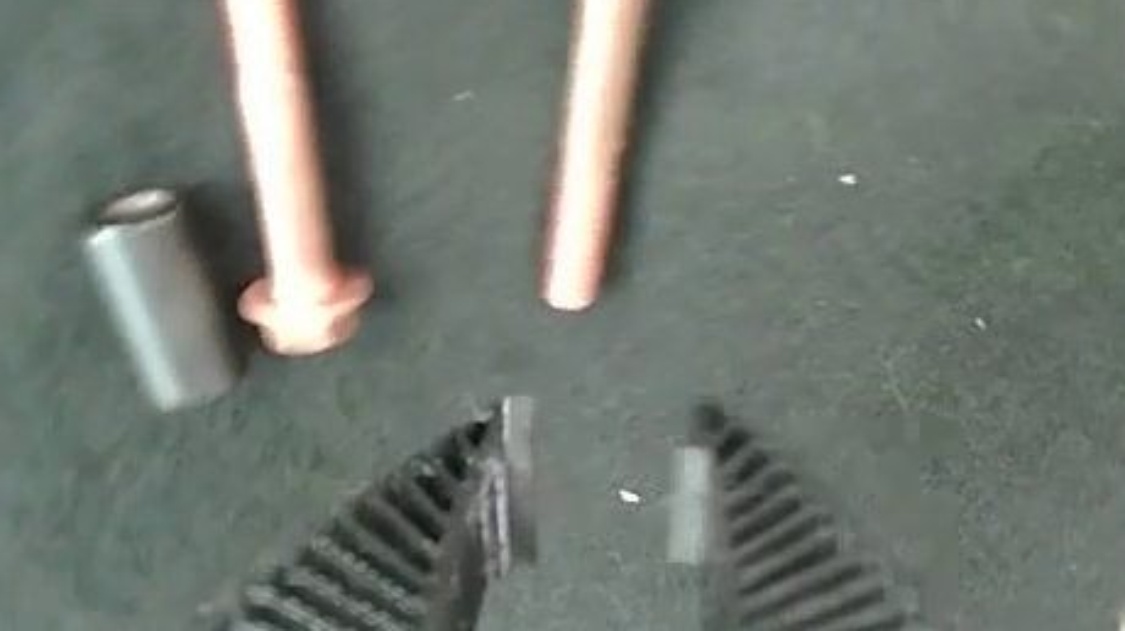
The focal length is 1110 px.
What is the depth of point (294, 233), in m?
0.180
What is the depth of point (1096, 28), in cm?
17.0
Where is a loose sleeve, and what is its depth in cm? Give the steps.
Pixel: (165, 302)
Endpoints: (120, 197), (198, 402)
Size in the image = √((198 - 120)² + (402 - 197)²) = 219 px
Actual size ≈ 3.9 cm
Depth = focal length × actual size / size in the image = 1110 × 3.9 / 219 = 19.8 cm
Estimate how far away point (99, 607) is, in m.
0.224
